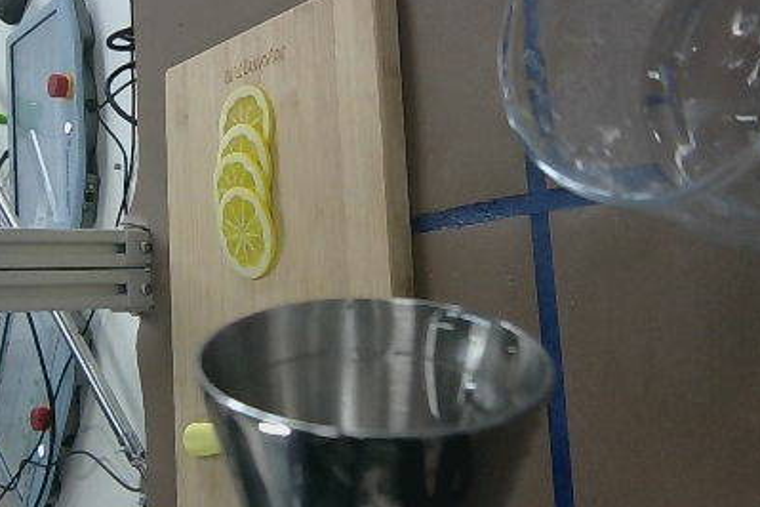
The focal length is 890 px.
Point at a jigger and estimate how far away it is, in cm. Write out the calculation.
Position in the image: (360, 485)
Edge pixels: (233, 472), (515, 472)
Size in the image = 515 − 233 = 282 px
True size ≈ 5.6 cm
Distance = focal length × true size ÷ size in the image = 890 × 5.6 ÷ 282 = 17.7 cm
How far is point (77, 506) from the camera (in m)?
1.069
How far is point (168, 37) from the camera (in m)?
0.711
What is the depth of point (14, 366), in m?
1.165
